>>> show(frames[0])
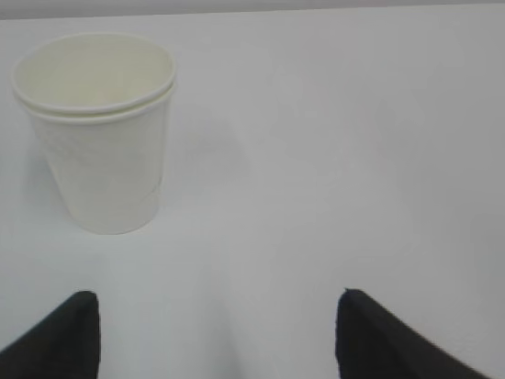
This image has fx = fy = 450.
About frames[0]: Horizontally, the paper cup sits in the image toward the left.
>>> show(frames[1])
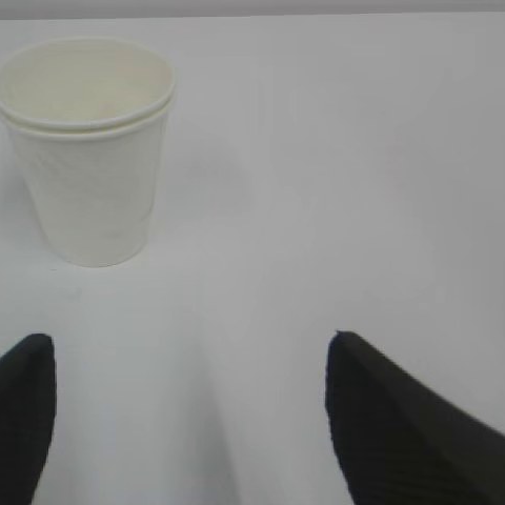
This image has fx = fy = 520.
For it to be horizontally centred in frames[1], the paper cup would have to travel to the right.
